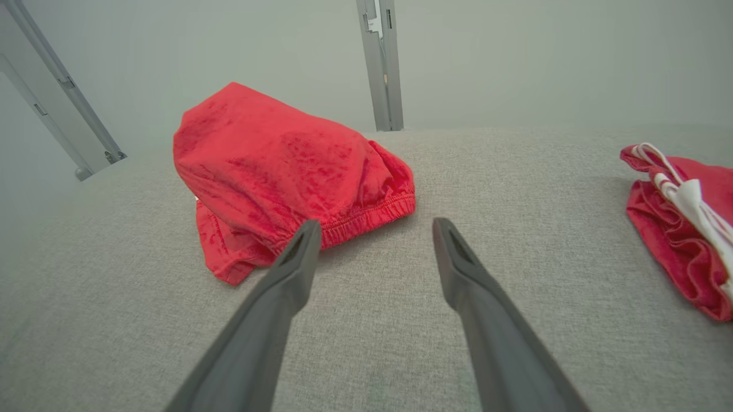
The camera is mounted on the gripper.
Input: is the camera less than 8 cm away from the point at (101, 379)
Output: no
Input: Give me the depth of the point at (116, 306). Give it in centimeters.
Output: about 22.8 cm
Input: Determine the distance from the point at (141, 149) to the point at (626, 332). Give it in centimeters.
Output: about 130.2 cm
